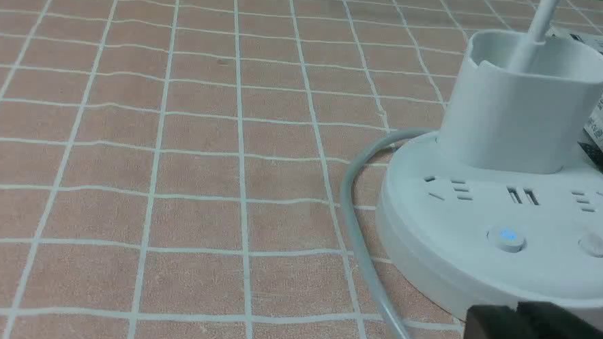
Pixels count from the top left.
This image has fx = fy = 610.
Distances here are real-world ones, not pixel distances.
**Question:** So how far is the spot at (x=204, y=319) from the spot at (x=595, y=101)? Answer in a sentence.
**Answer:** The vector from the spot at (x=204, y=319) to the spot at (x=595, y=101) has a length of 0.219 m.

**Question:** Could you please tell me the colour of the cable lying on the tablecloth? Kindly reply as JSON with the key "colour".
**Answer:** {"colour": "grey"}

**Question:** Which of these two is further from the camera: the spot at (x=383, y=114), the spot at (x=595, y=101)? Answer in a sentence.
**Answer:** For the spot at (x=383, y=114) versus the spot at (x=595, y=101), the deeper object is the spot at (x=383, y=114).

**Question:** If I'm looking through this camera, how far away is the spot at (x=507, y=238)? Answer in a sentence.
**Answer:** The spot at (x=507, y=238) lies at roughly 0.284 m from the camera.

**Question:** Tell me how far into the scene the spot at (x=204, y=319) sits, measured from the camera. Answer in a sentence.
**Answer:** The range from the camera to the spot at (x=204, y=319) is 0.265 m.

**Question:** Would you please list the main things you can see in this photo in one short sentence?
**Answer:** I can see a checked cloth, a grey cable, a round white device with a cup-shaped holder, and part of a dark object at the bottom edge.

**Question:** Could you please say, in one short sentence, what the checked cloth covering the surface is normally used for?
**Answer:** A cloth like this is normally used to cover and protect a table.

